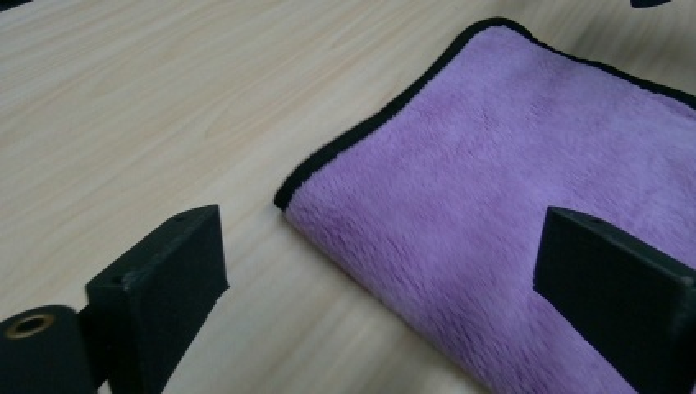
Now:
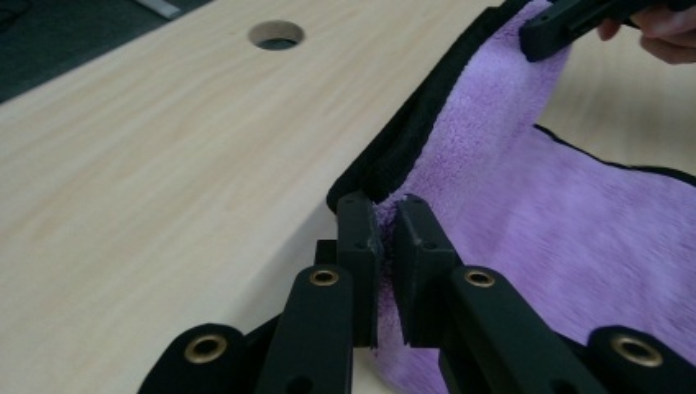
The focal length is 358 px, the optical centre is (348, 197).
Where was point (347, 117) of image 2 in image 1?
[356, 51]
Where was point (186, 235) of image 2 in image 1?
[157, 159]
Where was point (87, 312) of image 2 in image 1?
[36, 229]
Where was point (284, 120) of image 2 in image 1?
[286, 50]
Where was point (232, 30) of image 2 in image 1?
out of view
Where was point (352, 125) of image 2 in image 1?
[361, 59]
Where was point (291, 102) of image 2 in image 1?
[296, 32]
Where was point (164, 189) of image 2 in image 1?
[143, 111]
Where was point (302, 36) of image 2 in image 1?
out of view
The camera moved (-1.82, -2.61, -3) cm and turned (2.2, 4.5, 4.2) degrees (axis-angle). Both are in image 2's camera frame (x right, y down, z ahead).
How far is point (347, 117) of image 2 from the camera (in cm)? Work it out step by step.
Same point in image 1: (356, 51)
Lens distortion: small
Corrected for the turn = (356, 51) rotated by (-2.2, -4.5, -4.2) degrees = (318, 67)
Shift in y = 67 - 117 = -50 px
Pixels from centre = 67 - 197 = -130 px
Depth = (focal length * move down - pixels from centre * move ahead) / shift = (358 * (-2.61) - (-130) * (-3)) / (-50) = (-934.38 - 390) / (-50) = -1324.38 / (-50) = 26.5 cm
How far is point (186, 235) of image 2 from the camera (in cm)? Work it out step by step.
Same point in image 1: (157, 159)
Lens distortion: small
Corrected for the turn = (157, 159) rotated by (-2.2, -4.5, -4.2) degrees = (118, 187)
Shift in x = 118 - 186 = -68 px
Pixels from centre = 118 - 348 = -230 px
Depth = (focal length * move right - pixels from centre * move ahead) / shift = (358 * (-1.82) - (-230) * (-3)) / (-68) = (-651.56 - 690) / (-68) = -1341.56 / (-68) = 19.7 cm
